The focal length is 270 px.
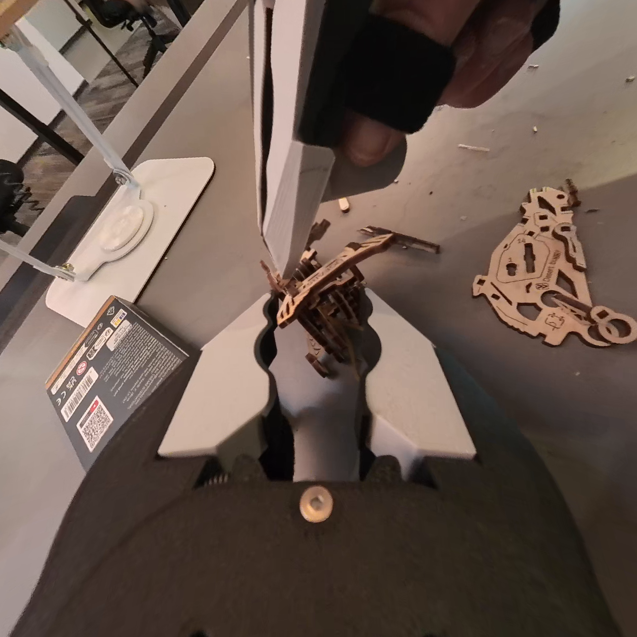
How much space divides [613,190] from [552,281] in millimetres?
66

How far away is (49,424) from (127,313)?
5.12 inches

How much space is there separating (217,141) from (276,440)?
34.7 centimetres

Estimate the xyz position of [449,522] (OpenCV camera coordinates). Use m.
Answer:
(0.023, 0.036, 0.047)

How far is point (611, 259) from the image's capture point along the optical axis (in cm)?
13.4

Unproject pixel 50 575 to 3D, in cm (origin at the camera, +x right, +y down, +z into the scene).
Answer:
(-4.4, 4.2, 4.4)

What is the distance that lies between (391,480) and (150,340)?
19.7 cm

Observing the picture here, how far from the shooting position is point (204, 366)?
0.08 m

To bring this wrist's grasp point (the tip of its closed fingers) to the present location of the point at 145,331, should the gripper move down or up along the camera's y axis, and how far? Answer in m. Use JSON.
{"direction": "down", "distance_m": 0.025}

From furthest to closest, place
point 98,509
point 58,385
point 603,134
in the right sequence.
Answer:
point 58,385, point 603,134, point 98,509

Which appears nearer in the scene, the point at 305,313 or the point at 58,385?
the point at 305,313

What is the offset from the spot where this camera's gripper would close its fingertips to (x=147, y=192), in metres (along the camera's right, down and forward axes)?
(-0.211, -0.141, 0.179)

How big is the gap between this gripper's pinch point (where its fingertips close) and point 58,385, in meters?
0.23

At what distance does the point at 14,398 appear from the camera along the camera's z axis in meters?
0.27

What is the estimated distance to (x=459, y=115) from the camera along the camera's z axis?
0.674 feet

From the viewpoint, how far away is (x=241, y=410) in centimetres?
7.1

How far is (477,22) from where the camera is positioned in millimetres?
89

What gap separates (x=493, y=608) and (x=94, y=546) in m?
0.07

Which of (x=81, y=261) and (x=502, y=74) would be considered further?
(x=81, y=261)

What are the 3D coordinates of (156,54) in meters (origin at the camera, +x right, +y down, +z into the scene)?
(-1.634, -2.652, 2.689)

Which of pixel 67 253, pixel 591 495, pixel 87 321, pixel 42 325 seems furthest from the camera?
pixel 67 253

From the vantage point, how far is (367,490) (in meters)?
0.05

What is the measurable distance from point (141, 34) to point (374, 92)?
5470mm

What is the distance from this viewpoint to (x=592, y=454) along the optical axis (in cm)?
11.1

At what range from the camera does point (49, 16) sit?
10.522 feet

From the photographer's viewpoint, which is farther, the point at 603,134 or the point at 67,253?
the point at 67,253

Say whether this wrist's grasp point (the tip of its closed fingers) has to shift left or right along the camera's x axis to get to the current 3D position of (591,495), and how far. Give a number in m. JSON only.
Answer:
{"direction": "right", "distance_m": 0.108}
